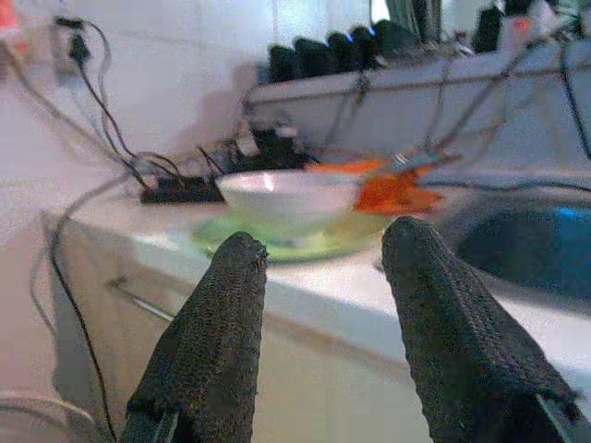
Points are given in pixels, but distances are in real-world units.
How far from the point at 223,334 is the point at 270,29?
44.23 inches

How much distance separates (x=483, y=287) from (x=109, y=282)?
23.52 inches

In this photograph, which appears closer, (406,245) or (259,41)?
(406,245)

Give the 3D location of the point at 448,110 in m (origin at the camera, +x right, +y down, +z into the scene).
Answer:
(0.274, -0.208, 0.675)

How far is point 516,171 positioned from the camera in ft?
2.10

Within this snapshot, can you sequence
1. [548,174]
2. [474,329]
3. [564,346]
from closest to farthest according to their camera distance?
[474,329]
[564,346]
[548,174]

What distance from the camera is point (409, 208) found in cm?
53.9

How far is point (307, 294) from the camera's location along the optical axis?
30.5 cm

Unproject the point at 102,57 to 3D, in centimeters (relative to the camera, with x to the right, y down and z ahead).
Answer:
(-37.5, -32.3, 71.7)

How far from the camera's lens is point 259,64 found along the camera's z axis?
1019 mm

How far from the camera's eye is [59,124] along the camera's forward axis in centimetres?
68.1

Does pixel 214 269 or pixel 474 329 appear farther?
pixel 214 269

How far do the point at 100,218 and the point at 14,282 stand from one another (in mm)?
222

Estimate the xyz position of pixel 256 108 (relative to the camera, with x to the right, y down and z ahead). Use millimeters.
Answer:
(-109, -309, 996)

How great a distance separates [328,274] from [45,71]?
65.2 cm

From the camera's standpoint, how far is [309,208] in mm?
357

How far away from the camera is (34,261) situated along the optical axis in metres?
0.68

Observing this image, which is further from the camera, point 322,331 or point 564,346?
point 322,331

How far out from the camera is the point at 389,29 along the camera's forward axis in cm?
78.2

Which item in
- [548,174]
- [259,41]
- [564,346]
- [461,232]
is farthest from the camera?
[259,41]

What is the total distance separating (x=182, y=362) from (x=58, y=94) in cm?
78.2

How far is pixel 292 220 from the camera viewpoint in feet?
1.20

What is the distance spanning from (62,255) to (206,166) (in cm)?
37.5
